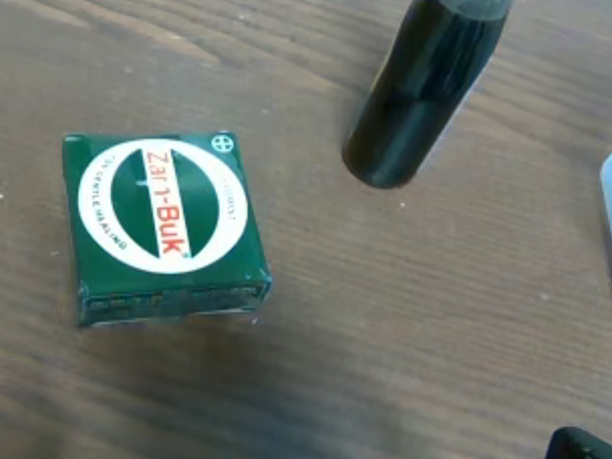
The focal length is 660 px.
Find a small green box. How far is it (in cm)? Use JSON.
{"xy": [168, 252], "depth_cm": 20.6}
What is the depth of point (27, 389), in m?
0.201
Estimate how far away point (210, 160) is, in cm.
22.9
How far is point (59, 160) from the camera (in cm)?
25.3
